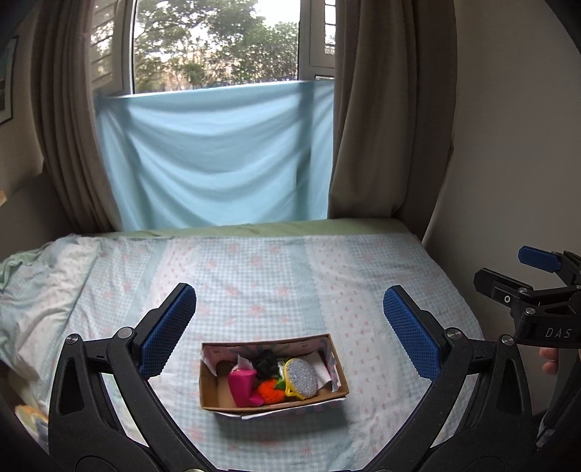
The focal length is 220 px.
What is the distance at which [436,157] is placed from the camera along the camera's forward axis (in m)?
0.85

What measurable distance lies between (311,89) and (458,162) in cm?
75.8

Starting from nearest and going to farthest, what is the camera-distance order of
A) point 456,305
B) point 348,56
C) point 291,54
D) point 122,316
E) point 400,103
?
1. point 122,316
2. point 456,305
3. point 348,56
4. point 400,103
5. point 291,54

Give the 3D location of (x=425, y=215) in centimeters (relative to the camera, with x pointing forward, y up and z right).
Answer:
(101.9, 3.9, 70.3)

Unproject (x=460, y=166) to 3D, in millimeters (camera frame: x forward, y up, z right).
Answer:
(772, 252, 765)

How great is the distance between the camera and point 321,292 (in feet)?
2.32

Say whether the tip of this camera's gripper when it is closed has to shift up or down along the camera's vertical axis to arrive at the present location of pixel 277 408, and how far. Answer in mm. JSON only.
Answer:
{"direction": "down", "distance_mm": 346}

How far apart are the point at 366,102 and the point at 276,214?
761 millimetres

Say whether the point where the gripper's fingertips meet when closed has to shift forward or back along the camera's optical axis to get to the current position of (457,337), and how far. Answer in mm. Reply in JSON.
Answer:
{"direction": "back", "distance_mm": 69}

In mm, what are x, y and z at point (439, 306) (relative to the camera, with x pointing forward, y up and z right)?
(617, -295, 520)

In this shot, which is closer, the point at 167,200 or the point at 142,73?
the point at 142,73

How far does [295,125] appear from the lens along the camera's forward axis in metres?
0.99

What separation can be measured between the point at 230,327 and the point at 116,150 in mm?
1062

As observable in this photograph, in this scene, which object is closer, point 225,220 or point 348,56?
point 348,56

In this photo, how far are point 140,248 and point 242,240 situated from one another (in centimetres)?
47.8

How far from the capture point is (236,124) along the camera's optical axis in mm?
943

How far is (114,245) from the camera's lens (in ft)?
2.65

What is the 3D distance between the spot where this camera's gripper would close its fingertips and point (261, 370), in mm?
444

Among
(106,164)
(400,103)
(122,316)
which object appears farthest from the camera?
(106,164)

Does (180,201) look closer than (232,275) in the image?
No

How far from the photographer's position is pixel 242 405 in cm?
36.7

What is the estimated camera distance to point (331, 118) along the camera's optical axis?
0.98m

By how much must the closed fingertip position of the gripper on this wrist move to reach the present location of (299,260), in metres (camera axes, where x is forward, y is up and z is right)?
(0.689, -0.105, 0.031)

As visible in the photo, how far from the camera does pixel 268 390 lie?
405 mm

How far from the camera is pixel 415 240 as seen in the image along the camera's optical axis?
0.90m

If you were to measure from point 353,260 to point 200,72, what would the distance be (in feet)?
3.48

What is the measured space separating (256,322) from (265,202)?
71.3 centimetres
